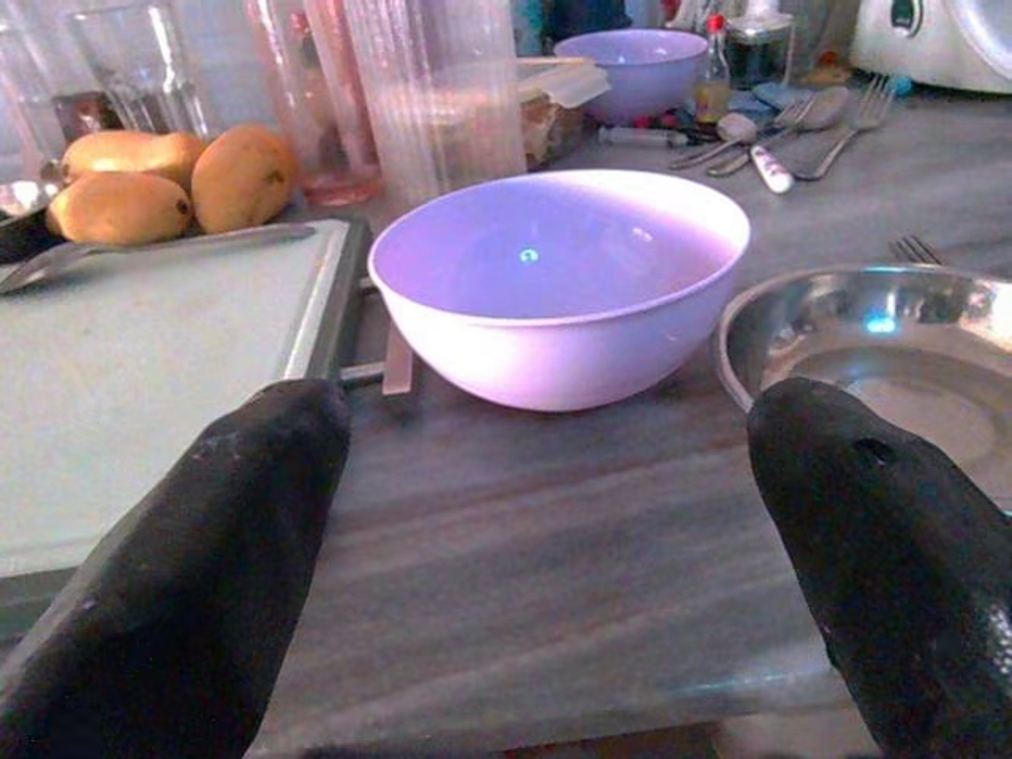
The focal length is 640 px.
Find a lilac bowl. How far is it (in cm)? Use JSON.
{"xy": [557, 282], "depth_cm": 28.8}
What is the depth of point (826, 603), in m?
0.077
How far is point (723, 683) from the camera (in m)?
0.156
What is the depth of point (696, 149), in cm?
49.6
